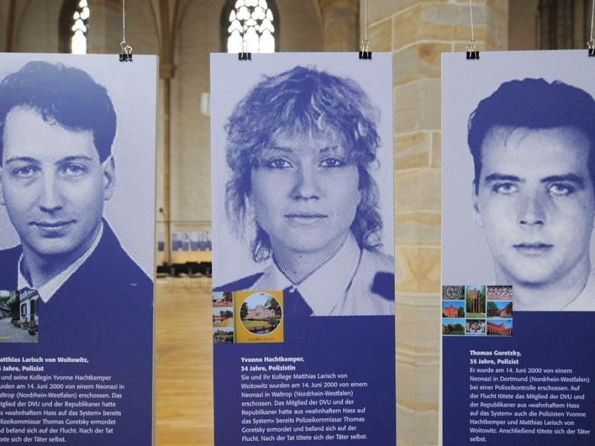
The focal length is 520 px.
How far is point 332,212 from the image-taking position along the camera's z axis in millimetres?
2820

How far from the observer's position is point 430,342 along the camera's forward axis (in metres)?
3.28

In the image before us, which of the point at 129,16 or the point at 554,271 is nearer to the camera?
the point at 554,271

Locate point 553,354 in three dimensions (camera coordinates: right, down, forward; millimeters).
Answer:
(1383, 712, 2795)

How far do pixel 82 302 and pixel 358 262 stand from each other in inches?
59.3

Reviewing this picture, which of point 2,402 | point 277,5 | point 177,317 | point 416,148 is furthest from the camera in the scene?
point 277,5

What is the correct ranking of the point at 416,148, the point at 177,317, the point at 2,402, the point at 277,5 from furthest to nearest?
1. the point at 277,5
2. the point at 177,317
3. the point at 416,148
4. the point at 2,402

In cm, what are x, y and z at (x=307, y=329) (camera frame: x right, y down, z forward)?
(5, 58, 284)

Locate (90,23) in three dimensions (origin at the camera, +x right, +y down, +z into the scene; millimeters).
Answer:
(-4427, -4268, 11070)

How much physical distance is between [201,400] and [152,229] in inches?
144

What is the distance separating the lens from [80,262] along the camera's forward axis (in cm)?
279

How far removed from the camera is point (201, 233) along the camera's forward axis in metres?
17.4

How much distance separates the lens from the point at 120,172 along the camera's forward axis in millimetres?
2799

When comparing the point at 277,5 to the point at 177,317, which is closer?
the point at 177,317

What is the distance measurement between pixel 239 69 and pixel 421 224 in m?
1.46

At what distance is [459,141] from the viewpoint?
2.83 meters

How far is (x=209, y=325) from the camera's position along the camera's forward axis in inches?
395

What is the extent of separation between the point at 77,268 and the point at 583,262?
273 centimetres

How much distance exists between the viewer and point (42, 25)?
17.3 m

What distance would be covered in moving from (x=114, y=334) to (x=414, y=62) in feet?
7.99

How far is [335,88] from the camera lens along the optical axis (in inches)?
112

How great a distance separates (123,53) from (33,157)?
2.39ft

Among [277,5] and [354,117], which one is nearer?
[354,117]
